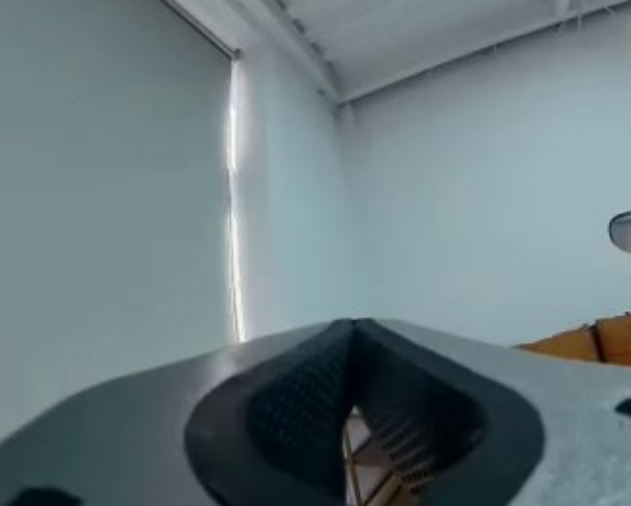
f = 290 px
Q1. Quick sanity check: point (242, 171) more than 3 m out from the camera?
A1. Nope

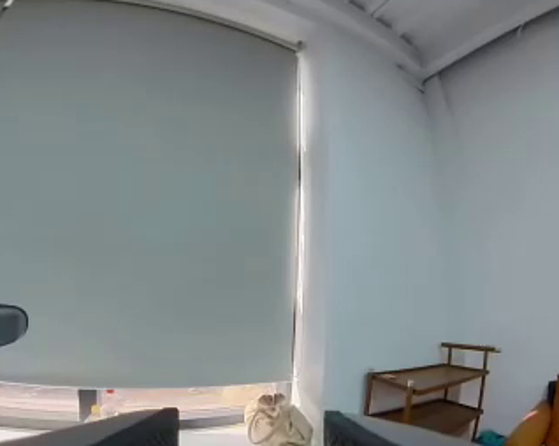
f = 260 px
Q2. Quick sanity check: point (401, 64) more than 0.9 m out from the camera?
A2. Yep

